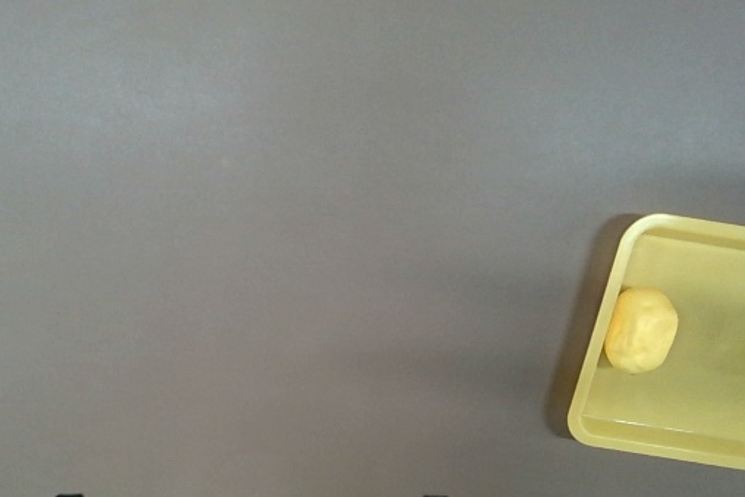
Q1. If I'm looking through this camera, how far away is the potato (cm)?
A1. 58.7 cm.

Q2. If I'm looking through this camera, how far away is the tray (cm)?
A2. 64.8 cm.

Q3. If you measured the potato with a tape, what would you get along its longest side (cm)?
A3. 9.3 cm.

